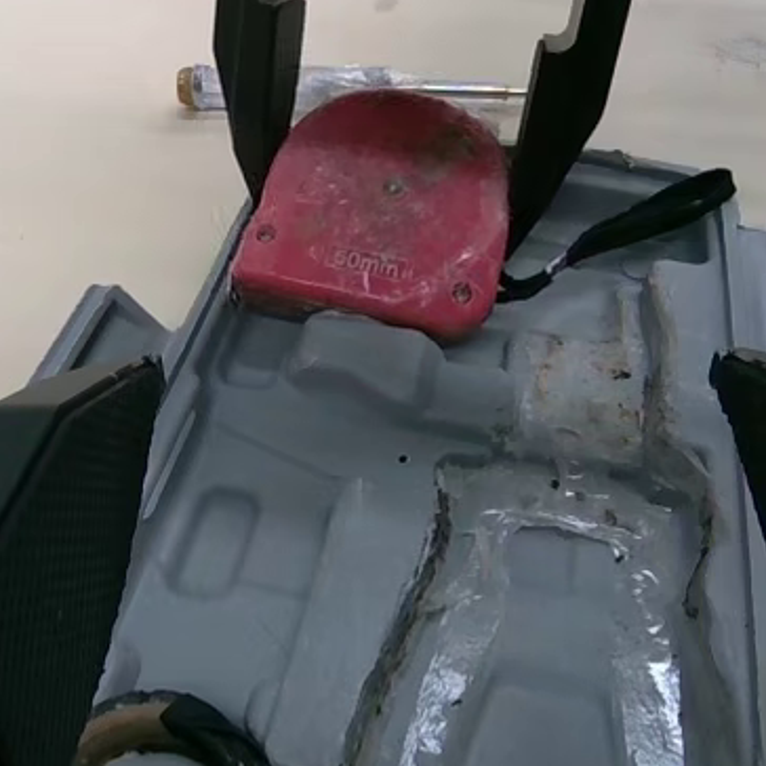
### Does a 12 cm opening suffice to grasp the single red tape measure located at column 379, row 213 across its width?
yep

### How far back from the lens is the single red tape measure located at column 379, row 213?
The depth of the single red tape measure located at column 379, row 213 is 18.5 cm.

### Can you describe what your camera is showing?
A scuffed red tape measure with a black wrist strap rests on a worn gray plastic tray or case, with a screwdriver-like tool lying on the pale surface behind it.

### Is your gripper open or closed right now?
It's open.

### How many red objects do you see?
There is one red object.

